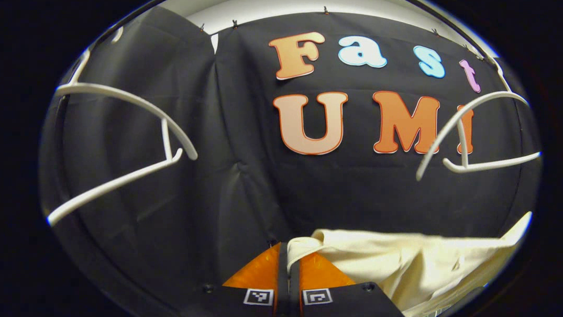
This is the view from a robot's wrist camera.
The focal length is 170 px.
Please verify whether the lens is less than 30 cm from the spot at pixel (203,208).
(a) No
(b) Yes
(a)
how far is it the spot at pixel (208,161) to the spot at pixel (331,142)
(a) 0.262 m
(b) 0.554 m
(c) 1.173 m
(b)
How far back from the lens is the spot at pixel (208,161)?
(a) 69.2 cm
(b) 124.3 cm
(a)
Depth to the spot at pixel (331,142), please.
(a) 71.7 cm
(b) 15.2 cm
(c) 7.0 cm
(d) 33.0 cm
(a)
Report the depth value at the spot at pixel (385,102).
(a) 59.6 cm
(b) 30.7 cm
(a)
